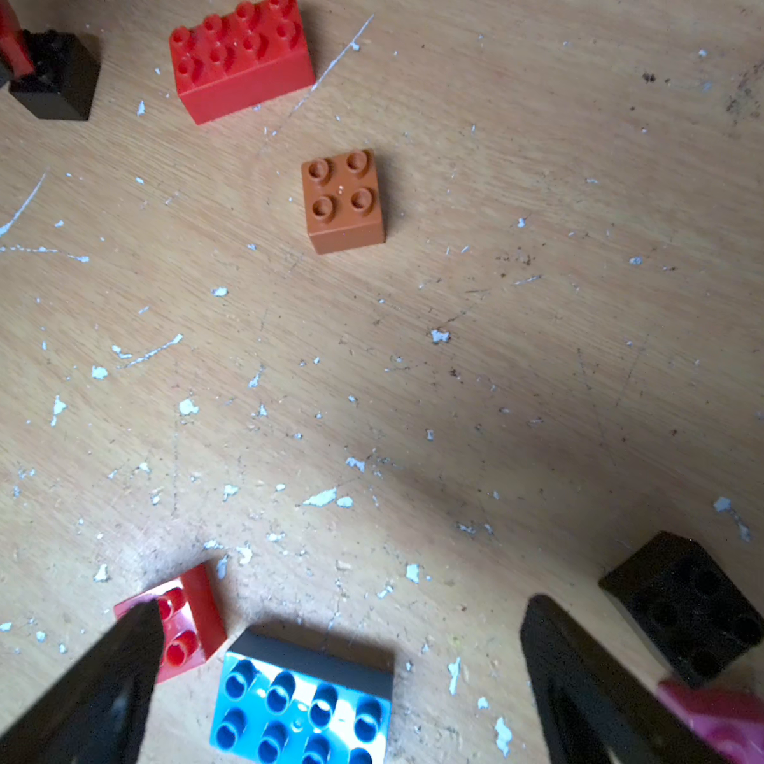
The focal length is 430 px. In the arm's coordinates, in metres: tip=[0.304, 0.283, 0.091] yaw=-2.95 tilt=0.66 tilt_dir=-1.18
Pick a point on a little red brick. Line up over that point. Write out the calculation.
Little red brick: at (188, 621)
Where the gripper would land: (364, 548)
Error right in the picture ≈ -0.067 m
Error up in the picture ≈ -0.024 m
Picture right, in the arm's axes = (cos(yaw), sin(yaw)) = (cos(-2.95), sin(-2.95)) = (-0.982, -0.190)
Picture up, in the arm's axes = (-sin(yaw), cos(yaw)) = (0.190, -0.982)
Move = error right × picture right + error up × picture up = -0.067 × (-0.982, -0.190) + (-0.024) × (0.190, -0.982) = (0.061, 0.036) m
Target = tip + move = (0.304, 0.283) + (0.061, 0.036) = (0.365, 0.319) m
Length of the move = √(0.061² + 0.036²) = 0.071 m
Lined up before moving (within 0.02 m)? 0.071 ≥ 0.02, so no
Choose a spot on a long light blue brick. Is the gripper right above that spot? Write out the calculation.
Long light blue brick: at (302, 707)
Where the gripper would land: (364, 548)
Error right in the picture ≈ -0.021 m
Error up in the picture ≈ -0.048 m
Picture right, in the arm's axes = (cos(yaw), sin(yaw)) = (cos(-2.95), sin(-2.95)) = (-0.982, -0.190)
Picture up, in the arm's axes = (-sin(yaw), cos(yaw)) = (0.190, -0.982)
Move = error right × picture right + error up × picture up = -0.021 × (-0.982, -0.190) + (-0.048) × (0.190, -0.982) = (0.012, 0.051) m
Target = tip + move = (0.304, 0.283) + (0.012, 0.051) = (0.316, 0.334) m
Length of the move = √(0.012² + 0.051²) = 0.052 m
Lined up (within 0.02 m)? 0.052 ≥ 0.02, so no
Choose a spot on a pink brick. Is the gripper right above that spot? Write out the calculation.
Pink brick: at (731, 728)
Where the gripper would land: (364, 548)
Error right in the picture ≈ 0.116 m
Error up in the picture ≈ -0.043 m
Picture right, in the arm's axes = (cos(yaw), sin(yaw)) = (cos(-2.95), sin(-2.95)) = (-0.982, -0.190)
Picture up, in the arm's axes = (-sin(yaw), cos(yaw)) = (0.190, -0.982)
Move = error right × picture right + error up × picture up = 0.116 × (-0.982, -0.190) + (-0.043) × (0.190, -0.982) = (-0.122, 0.020) m
Target = tip + move = (0.304, 0.283) + (-0.122, 0.020) = (0.182, 0.303) m
Length of the move = √((-0.122)² + 0.020²) = 0.124 m
Lined up (within 0.02 m)? 0.124 ≥ 0.02, so no
